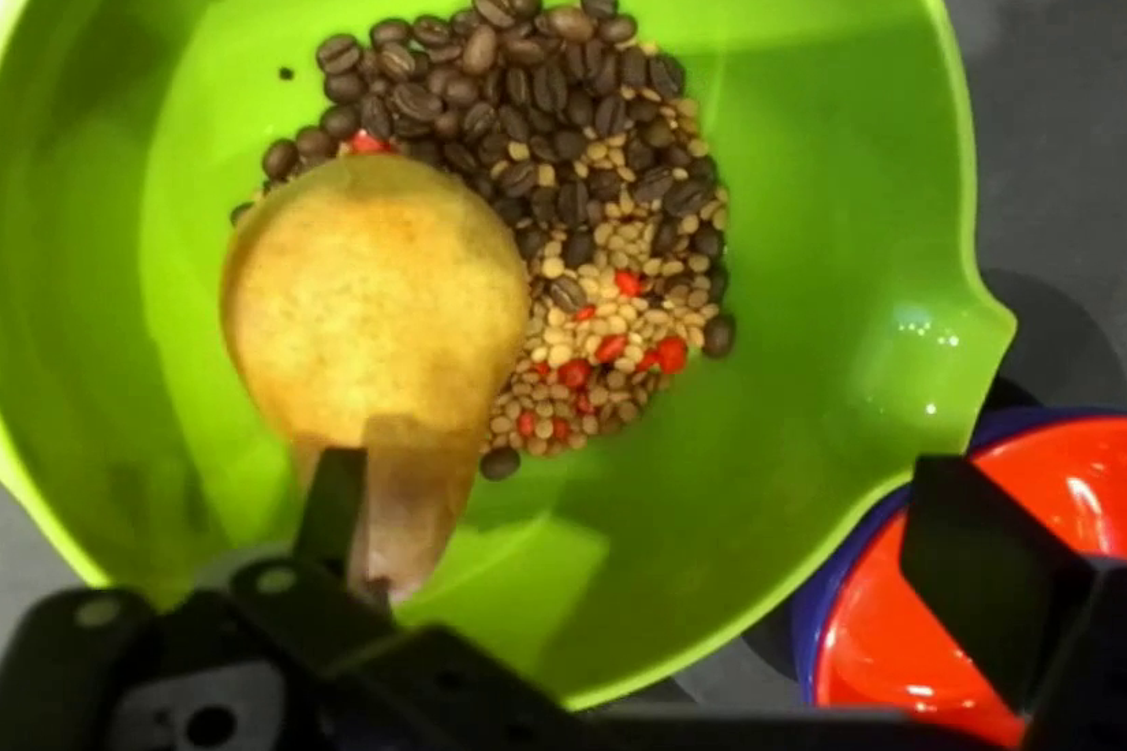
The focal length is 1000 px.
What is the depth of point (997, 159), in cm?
29.0
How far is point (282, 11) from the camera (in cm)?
23.3
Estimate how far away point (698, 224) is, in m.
0.251
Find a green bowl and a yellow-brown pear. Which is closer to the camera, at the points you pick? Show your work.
Green bowl: at (641, 544), depth ≈ 23.2 cm
Yellow-brown pear: at (374, 294), depth ≈ 18.8 cm
Compare the depths: 18.8 < 23.2
Closer to the camera: yellow-brown pear
